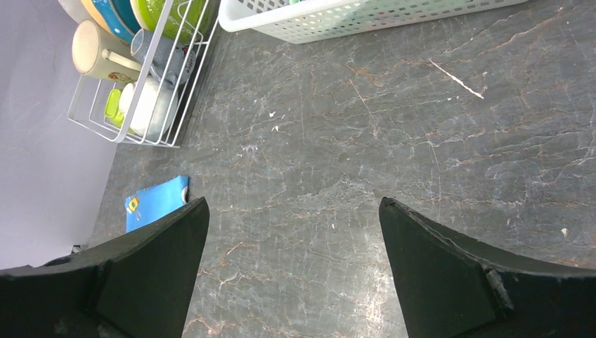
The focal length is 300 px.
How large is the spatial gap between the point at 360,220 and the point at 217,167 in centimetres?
25.5

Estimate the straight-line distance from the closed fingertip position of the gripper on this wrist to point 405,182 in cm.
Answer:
17.7

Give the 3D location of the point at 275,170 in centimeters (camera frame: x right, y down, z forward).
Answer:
(-2.8, 0.1, 39.7)

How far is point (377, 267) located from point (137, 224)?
461 millimetres

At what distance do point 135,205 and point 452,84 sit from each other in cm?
55.2

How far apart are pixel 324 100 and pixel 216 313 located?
1.028 ft

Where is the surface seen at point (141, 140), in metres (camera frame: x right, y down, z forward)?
(-0.244, -0.047, 0.477)

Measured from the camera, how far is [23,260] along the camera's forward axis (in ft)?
2.314

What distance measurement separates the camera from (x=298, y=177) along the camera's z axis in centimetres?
37.2

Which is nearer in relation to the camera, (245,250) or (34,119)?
(245,250)

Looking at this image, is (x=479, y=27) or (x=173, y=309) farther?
(x=479, y=27)

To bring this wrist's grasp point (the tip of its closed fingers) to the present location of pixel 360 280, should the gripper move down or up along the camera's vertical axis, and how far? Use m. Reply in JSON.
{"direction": "down", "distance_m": 0.091}

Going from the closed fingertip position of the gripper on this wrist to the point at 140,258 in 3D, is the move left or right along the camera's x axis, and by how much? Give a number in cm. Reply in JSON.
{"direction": "left", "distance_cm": 4.2}

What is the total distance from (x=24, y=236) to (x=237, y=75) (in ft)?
2.075

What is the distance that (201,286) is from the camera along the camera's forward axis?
0.435m

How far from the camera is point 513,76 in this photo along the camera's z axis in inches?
10.06

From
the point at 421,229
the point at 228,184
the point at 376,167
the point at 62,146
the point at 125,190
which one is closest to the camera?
the point at 421,229

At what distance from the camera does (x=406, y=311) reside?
0.375ft

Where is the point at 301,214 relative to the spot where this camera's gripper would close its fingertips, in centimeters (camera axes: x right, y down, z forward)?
(0.7, 3.5, 20.7)

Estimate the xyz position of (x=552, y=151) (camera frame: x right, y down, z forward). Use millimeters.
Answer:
(195, -14, 229)

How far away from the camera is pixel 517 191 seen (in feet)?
0.775

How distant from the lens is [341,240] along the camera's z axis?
31.8 cm

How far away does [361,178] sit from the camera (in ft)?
1.051

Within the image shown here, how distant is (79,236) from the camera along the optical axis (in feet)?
2.522

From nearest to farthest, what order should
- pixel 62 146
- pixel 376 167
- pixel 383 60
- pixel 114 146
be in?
1. pixel 376 167
2. pixel 383 60
3. pixel 62 146
4. pixel 114 146

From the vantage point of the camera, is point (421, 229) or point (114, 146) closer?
point (421, 229)

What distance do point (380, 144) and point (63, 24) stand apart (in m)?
0.782
